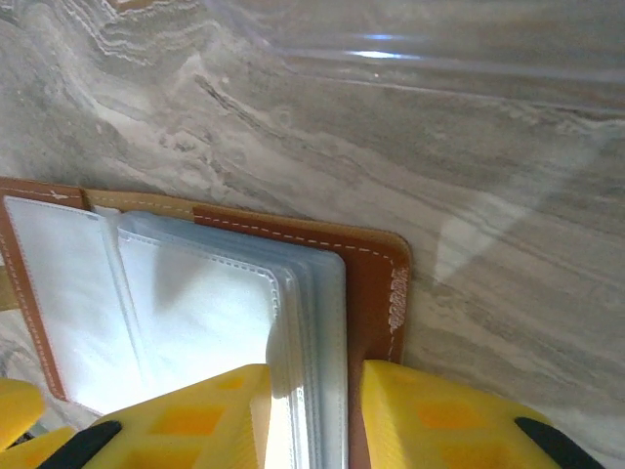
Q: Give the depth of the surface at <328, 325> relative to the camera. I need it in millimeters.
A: roughly 87 millimeters
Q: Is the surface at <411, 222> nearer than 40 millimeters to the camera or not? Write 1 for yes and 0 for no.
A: 0
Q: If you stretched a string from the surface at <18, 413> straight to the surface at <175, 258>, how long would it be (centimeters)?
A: roughly 8.4 centimeters
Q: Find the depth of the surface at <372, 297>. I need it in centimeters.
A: roughly 8.5 centimeters
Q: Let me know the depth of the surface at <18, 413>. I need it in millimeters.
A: roughly 122 millimeters
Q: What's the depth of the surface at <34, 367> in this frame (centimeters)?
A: roughly 23.3 centimeters
